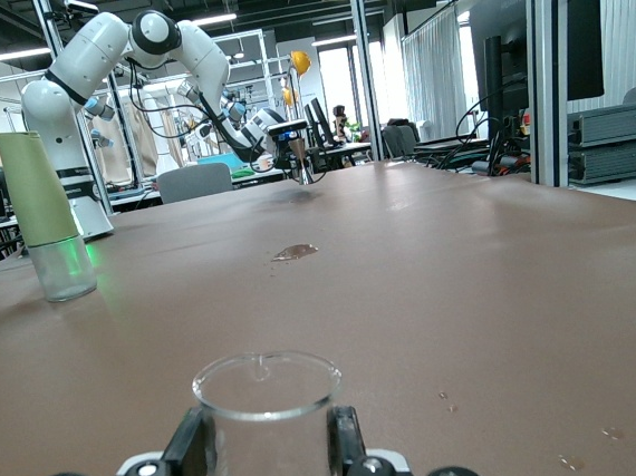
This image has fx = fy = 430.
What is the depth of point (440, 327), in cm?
33.6
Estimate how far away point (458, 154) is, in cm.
132.5
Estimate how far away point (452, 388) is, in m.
0.258
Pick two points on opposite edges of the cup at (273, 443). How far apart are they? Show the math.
Physical size ≈ 4.0 cm
Opposite edges: (206, 443), (328, 443)
Size in the image = 328 − 206 = 122 px
